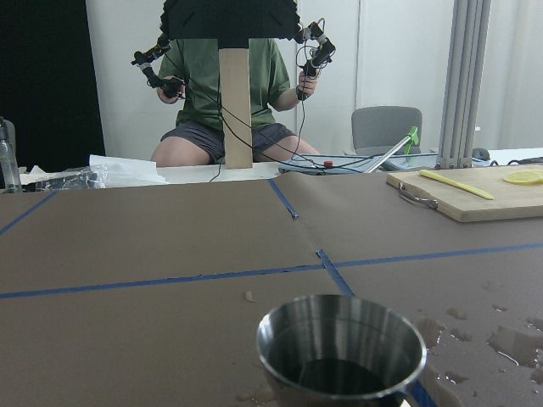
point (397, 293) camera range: 361 mm
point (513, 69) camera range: 2475 mm
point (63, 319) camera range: 333 mm
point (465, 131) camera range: 797 mm
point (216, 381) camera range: 259 mm
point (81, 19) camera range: 2176 mm
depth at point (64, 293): 374 mm
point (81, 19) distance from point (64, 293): 2288 mm
